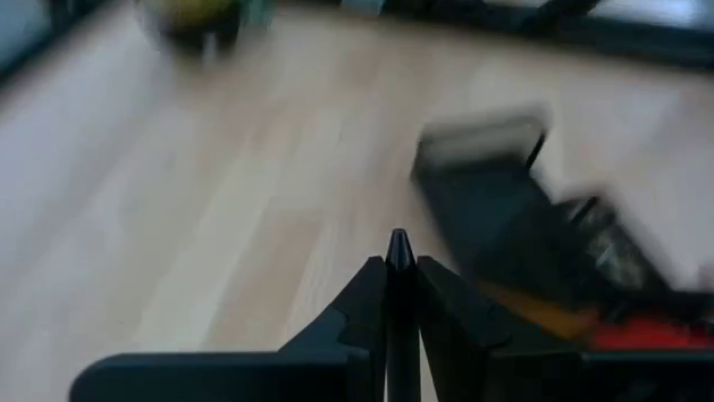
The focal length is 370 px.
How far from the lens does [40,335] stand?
0.771 feet

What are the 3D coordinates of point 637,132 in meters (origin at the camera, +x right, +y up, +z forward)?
(0.266, 0.065, 0.341)

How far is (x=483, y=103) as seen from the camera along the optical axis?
1.185 feet

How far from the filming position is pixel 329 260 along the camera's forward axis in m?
0.27

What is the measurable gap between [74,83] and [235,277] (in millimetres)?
290

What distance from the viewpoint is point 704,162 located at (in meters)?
0.32

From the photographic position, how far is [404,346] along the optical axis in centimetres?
10.0

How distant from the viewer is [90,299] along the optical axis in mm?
249

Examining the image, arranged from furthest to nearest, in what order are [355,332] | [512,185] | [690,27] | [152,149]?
[690,27]
[152,149]
[512,185]
[355,332]

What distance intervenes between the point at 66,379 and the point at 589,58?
543mm

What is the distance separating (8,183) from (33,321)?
135 millimetres

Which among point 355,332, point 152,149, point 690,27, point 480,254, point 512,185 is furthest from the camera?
point 690,27

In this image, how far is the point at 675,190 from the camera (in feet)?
0.99

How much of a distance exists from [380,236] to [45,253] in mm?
245

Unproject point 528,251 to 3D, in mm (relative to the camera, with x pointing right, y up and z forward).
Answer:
(117, -34, 247)

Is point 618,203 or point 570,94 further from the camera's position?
point 570,94

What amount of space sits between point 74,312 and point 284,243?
0.14m

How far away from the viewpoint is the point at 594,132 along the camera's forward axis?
1.117ft

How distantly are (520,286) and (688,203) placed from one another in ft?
0.61

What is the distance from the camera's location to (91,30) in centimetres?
42.7

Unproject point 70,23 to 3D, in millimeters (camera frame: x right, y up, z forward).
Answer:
(-322, 200, 417)

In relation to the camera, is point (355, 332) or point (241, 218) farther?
point (241, 218)

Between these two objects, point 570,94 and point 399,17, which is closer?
point 570,94
